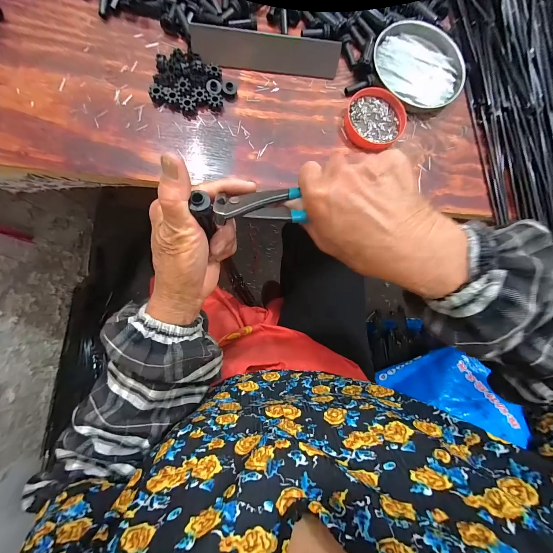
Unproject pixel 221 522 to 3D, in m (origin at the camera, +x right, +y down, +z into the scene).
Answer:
(-0.031, 0.136, 0.142)

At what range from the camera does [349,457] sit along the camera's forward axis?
0.599ft

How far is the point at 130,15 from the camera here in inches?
13.14

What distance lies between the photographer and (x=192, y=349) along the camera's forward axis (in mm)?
236

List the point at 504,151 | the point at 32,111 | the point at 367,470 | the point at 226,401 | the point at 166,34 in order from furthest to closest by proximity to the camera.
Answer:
the point at 504,151
the point at 166,34
the point at 32,111
the point at 226,401
the point at 367,470

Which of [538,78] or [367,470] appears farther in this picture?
[538,78]

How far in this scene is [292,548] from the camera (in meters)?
0.140

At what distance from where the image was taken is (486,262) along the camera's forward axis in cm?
16.6

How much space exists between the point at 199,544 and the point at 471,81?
0.591m

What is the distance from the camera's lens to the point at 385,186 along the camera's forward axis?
0.172 m

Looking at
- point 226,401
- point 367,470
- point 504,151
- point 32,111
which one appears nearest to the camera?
point 367,470

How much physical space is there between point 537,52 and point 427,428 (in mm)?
514

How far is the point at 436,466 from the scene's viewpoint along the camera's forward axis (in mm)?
169

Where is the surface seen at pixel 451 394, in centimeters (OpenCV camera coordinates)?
(49.3, 33.1, 72.7)

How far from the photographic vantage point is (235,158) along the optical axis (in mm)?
326

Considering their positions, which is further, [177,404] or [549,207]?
[549,207]

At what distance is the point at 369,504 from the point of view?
0.475 feet

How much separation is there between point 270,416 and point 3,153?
39.9 cm

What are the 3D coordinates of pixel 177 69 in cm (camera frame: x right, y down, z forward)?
(-12.1, -25.2, 31.5)

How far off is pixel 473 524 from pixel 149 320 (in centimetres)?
25.2

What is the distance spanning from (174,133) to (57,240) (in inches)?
31.53

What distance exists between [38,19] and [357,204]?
46.3 centimetres

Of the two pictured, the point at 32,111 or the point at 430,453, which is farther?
the point at 32,111
